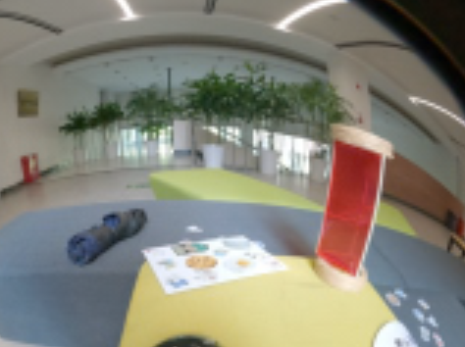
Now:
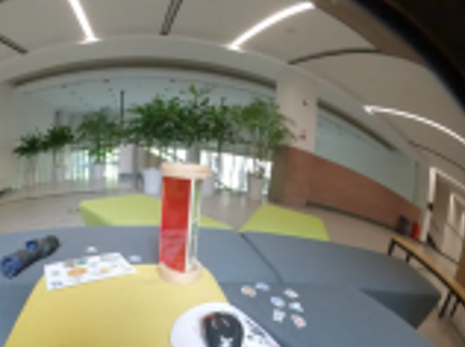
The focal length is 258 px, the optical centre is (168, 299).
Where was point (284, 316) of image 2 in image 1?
[428, 334]
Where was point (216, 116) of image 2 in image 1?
[275, 93]
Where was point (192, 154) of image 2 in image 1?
[249, 132]
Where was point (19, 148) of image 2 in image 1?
[65, 126]
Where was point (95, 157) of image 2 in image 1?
[147, 134]
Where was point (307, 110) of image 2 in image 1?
[360, 93]
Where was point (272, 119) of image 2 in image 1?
[330, 99]
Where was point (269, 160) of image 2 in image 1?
[328, 141]
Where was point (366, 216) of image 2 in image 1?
[419, 207]
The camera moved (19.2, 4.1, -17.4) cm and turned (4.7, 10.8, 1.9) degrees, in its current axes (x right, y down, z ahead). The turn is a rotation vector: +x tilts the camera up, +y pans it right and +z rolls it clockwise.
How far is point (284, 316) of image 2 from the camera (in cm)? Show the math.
Match in image 1: (428, 334)
Lens distortion: too large to triangulate
Depth ≈ 55.4 cm
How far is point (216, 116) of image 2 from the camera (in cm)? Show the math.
Match in image 1: (275, 93)
Lens distortion: too large to triangulate
Depth ≈ 321.7 cm
